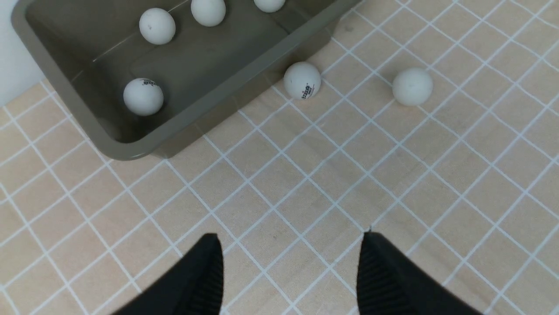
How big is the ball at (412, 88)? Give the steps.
True size: about 3.8 cm
Edge pixels: (412, 68), (412, 105)
Apparent size = 105 - 68 = 37 px
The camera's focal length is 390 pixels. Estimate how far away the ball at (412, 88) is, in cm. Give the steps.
Distance from the camera = focal length * true size / apparent size = 390 * 3.8 / 37 = 40.1 cm
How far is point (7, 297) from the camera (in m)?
0.371
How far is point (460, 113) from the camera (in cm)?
42.6
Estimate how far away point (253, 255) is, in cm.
37.7
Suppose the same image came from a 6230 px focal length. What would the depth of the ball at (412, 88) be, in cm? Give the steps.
Distance from the camera = focal length * true size / apparent size = 6230 * 3.8 / 37 = 639.8 cm
